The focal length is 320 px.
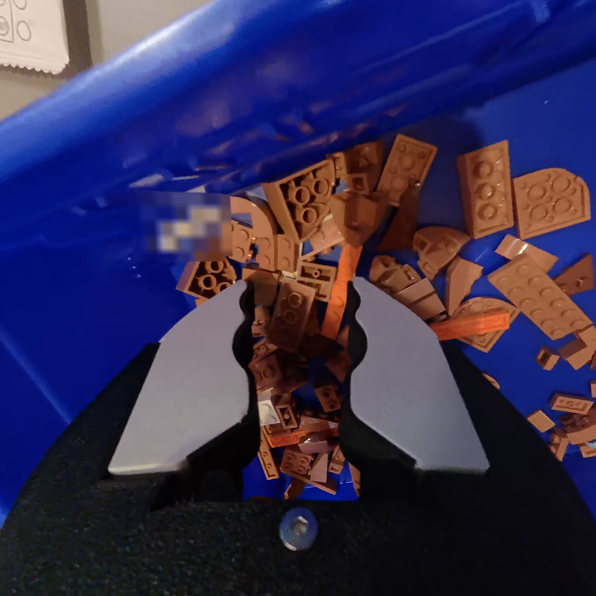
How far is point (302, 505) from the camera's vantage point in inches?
2.02

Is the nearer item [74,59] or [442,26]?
[442,26]

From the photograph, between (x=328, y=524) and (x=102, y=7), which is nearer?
(x=328, y=524)

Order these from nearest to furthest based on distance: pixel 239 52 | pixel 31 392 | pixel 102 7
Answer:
1. pixel 239 52
2. pixel 31 392
3. pixel 102 7

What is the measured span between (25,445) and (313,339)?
11.1 centimetres

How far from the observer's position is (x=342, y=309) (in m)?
0.149

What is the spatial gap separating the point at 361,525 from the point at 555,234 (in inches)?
5.42

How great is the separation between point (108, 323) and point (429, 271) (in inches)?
5.08

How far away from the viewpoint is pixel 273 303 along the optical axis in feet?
0.496

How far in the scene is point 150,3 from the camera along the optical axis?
12.1 cm

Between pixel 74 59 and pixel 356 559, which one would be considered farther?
pixel 74 59

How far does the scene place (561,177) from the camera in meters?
0.118

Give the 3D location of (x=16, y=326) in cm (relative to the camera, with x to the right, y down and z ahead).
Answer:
(-8.0, 0.8, 9.4)

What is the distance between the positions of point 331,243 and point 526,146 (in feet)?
0.259

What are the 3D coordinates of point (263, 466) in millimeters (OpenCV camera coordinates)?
(-20, 101, 192)

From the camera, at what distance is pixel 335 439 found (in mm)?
184

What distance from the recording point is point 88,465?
0.204ft

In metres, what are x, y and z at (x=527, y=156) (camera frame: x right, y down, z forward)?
(0.085, -0.052, 0.121)

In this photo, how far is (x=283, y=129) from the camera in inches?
2.78

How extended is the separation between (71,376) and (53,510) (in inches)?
2.34

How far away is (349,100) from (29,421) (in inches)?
4.60

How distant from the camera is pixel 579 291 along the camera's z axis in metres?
0.134

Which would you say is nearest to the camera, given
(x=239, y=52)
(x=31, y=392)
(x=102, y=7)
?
(x=239, y=52)
